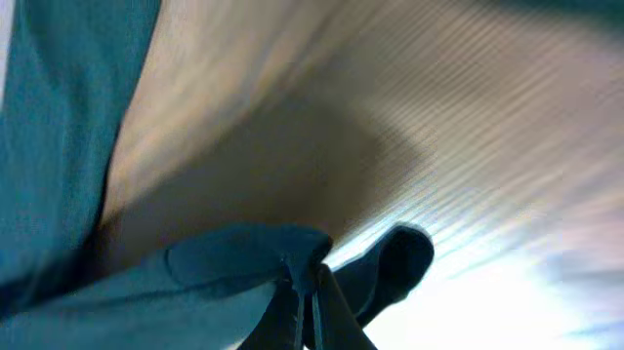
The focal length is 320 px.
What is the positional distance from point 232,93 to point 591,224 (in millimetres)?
242

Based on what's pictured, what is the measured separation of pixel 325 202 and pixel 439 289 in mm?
94

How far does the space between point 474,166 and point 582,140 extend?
0.192ft

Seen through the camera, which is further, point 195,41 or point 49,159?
point 49,159

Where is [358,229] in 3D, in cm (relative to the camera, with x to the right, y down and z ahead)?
(3.2, 3.7, 21.8)

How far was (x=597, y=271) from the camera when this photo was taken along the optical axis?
0.186 meters

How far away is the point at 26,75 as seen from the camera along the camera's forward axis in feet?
0.879

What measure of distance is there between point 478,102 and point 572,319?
143 mm

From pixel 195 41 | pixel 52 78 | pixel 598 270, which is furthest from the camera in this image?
pixel 52 78

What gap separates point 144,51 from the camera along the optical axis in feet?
0.804

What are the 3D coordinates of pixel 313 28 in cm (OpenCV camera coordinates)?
(0.1, -9.8, 21.2)

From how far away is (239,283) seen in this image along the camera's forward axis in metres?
0.196

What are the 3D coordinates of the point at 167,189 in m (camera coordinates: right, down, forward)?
(-0.116, 0.012, 0.253)

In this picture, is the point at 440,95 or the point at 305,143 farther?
the point at 305,143

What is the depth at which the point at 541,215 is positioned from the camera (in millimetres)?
190

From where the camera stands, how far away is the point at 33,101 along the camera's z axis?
270mm

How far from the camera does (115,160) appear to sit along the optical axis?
262 millimetres

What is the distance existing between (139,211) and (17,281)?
0.498 feet

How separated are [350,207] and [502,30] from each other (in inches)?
5.57

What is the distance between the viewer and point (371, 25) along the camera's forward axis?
0.666 ft

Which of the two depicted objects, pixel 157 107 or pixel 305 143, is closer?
pixel 305 143

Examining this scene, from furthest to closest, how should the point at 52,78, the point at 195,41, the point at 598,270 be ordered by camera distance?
the point at 52,78
the point at 195,41
the point at 598,270

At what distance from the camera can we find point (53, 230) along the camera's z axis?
0.911ft
